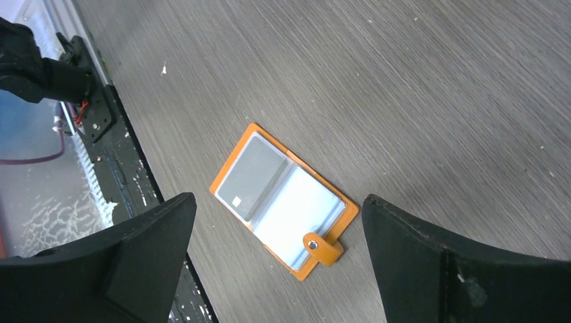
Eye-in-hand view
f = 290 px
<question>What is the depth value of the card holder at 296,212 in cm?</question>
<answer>30.9</answer>
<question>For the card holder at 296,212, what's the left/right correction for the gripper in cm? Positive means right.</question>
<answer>1.9</answer>
